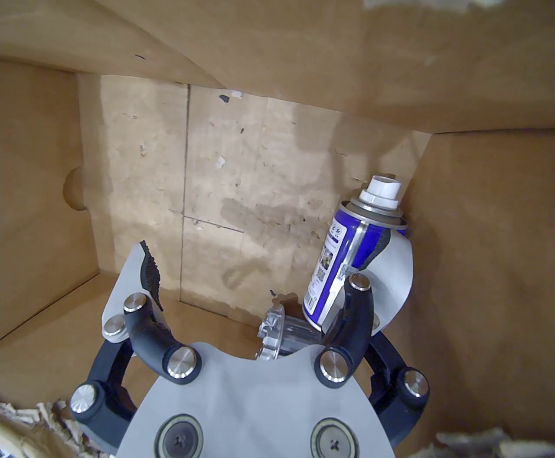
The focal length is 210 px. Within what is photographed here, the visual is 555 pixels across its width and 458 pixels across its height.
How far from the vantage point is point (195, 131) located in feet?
0.59

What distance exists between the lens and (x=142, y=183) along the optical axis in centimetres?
20.8

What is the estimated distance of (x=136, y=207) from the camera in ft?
0.72

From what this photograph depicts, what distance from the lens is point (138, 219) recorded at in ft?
0.73

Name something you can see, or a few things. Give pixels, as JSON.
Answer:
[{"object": "upright spray can", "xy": [351, 256]}]

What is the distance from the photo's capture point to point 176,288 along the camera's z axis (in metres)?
0.23

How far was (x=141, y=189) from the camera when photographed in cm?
21.1

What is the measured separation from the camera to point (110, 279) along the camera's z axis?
0.26 m
